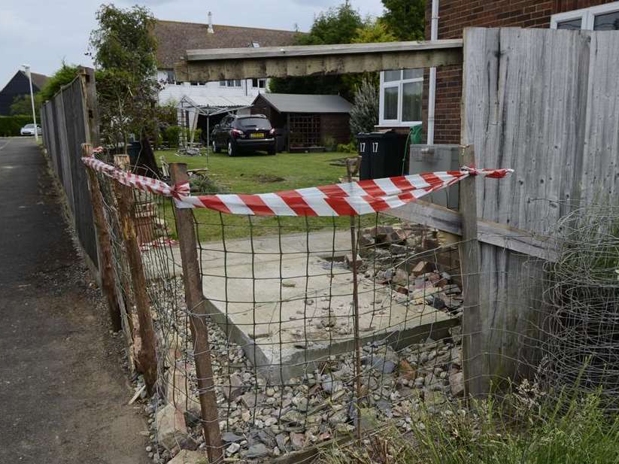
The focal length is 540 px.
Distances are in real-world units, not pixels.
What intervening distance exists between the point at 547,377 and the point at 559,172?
121 cm

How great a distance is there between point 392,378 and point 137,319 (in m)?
2.13

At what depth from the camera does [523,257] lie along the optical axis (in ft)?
10.6

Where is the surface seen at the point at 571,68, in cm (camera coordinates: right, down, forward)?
(154, -96, 314)

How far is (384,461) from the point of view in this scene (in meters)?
2.45

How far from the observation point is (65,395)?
3.72 meters

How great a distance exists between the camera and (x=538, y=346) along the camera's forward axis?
11.1 ft

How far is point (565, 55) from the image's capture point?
3112 mm

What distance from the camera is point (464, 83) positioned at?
2.95m

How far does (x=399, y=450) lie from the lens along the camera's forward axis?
2.40m

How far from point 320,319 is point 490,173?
2.00 metres

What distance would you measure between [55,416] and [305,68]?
106 inches

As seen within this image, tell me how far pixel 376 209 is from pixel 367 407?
125 cm

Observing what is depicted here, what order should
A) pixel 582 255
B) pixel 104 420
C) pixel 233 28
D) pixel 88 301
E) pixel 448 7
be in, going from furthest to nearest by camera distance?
1. pixel 233 28
2. pixel 448 7
3. pixel 88 301
4. pixel 104 420
5. pixel 582 255

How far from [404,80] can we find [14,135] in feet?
170

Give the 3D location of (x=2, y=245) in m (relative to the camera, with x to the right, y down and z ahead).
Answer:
(-4.31, 0.19, 7.56)

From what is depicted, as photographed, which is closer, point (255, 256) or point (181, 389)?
point (181, 389)

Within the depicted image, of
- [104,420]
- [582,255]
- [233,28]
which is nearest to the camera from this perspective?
[582,255]

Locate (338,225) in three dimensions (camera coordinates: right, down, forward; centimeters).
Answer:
(44, -9, 830)

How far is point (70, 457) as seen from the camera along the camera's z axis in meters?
3.05

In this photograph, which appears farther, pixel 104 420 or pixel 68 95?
pixel 68 95

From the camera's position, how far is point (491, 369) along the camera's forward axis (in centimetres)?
323

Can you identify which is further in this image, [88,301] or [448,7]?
[448,7]
